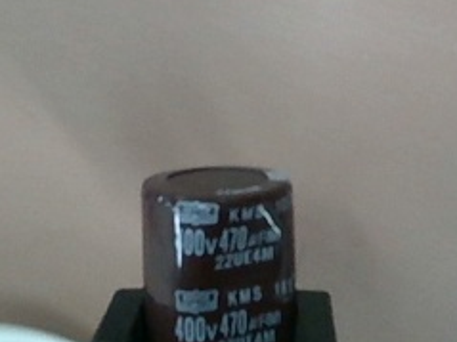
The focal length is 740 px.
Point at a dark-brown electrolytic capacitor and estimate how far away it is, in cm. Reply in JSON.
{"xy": [218, 272], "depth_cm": 13.7}
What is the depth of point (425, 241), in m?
0.225
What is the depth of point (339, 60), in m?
0.222
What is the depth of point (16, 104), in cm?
23.2
